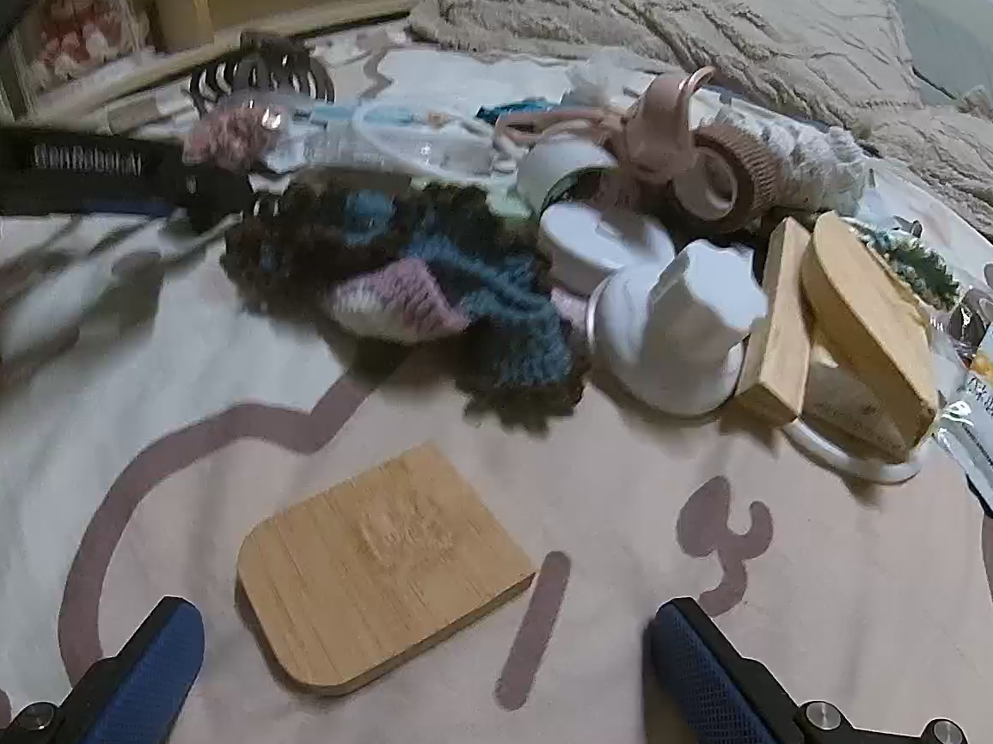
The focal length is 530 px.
What's the grasp width for the tan cork coaster located at <356, 578>? Roughly is fine.
approx. 0.05 meters

